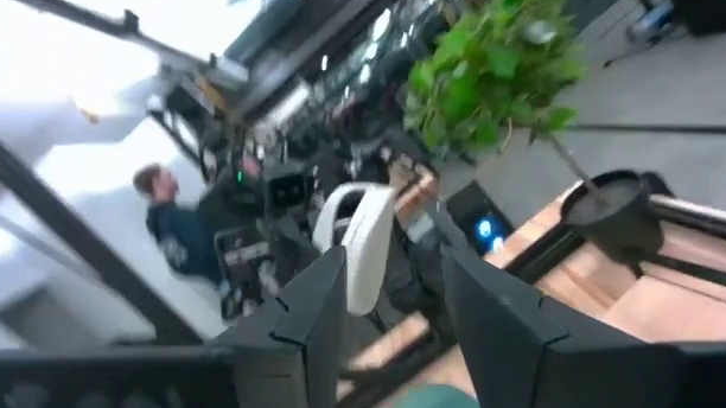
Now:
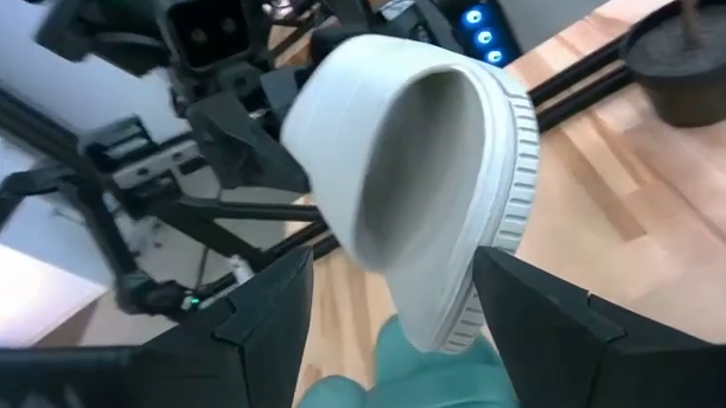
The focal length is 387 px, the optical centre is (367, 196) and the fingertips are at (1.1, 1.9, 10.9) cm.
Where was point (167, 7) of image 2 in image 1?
[268, 180]
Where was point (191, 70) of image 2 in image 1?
[274, 210]
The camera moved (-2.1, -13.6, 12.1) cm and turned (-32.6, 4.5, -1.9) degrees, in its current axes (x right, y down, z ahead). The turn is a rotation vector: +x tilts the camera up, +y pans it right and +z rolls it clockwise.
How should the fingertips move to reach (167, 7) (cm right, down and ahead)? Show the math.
Same point in image 1: (268, 180)
Lens distortion: small
Without the rotation = (268, 180) rotated by (32.6, -4.5, 1.9) degrees = (212, -84)
Parallax in y = -84 - 7 = -91 px
Pixels from centre = -84 - 196 = -280 px
Depth = (focal length * move down - pixels from centre * move ahead) / parallax = (387 * (-13.6) - (-280) * 12.1) / (-91) = (-5263.2 - (-3388)) / (-91) = -1875.2 / (-91) = 20.6 cm
Right of the camera = (x - centre x) * depth / focal length = (167 - 367) * 20.6 / 387 = -10.6 cm
Down from the camera = (y - centre y) * depth / focal length = (7 - 196) * 20.6 / 387 = -10.1 cm
Offset = (right, down, depth) - fingertips = (-10.6, -10.1, 20.6) - (1.1, 1.9, 10.9) = (-11.7, -12.0, 9.7) cm
Between the fingers? no
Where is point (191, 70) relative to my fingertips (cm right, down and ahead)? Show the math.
Same point in image 1: (274, 210)
Lens distortion: small
Without the rotation = (274, 210) rotated by (32.6, -4.5, 1.9) degrees = (226, -40)
Parallax in y = -40 - 70 = -110 px
Pixels from centre = -40 - 196 = -236 px
Depth = (focal length * move down - pixels from centre * move ahead) / parallax = (387 * (-13.6) - (-236) * 12.1) / (-110) = (-5263.2 - (-2855.6)) / (-110) = -2407.6 / (-110) = 21.9 cm
Right of the camera = (x - centre x) * depth / focal length = (191 - 367) * 21.9 / 387 = -10.0 cm
Down from the camera = (y - centre y) * depth / focal length = (70 - 196) * 21.9 / 387 = -7.1 cm
Offset = (right, down, depth) - fingertips = (-10.0, -7.1, 21.9) - (1.1, 1.9, 10.9) = (-11.1, -9.0, 11.0) cm
Between the fingers? no
